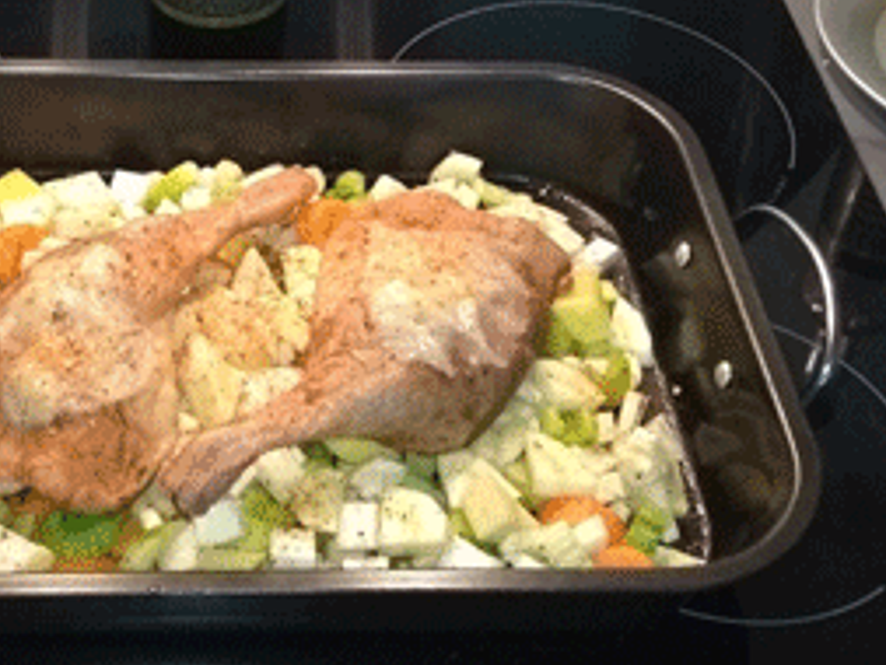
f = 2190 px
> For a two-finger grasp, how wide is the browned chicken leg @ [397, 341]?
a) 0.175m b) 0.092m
b
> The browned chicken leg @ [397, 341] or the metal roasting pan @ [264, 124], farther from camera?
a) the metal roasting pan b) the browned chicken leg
a
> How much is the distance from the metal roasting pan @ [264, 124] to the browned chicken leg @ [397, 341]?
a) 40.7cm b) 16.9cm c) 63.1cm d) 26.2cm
b
